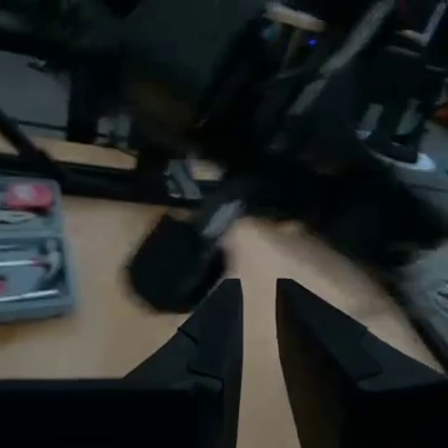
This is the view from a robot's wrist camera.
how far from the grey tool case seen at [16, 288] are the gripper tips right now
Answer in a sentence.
The fingertips are 0.39 m from the grey tool case seen at [16, 288].
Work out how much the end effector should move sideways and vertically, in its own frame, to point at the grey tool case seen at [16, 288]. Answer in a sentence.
In gripper coordinates, pointing the fingers straight at the grey tool case seen at [16, 288] calls for a shift of 0.23 m left and 0.15 m down.
